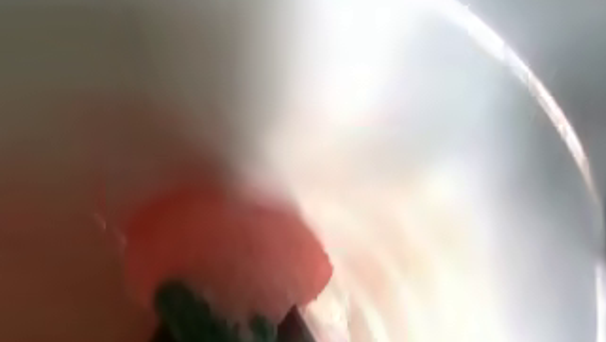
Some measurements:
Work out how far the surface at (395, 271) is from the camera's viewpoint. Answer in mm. 100
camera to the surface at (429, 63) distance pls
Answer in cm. 9.0
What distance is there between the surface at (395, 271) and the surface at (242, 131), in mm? 33
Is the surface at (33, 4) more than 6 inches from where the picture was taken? No.
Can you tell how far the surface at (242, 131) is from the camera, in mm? 87
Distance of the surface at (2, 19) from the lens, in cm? 7.3
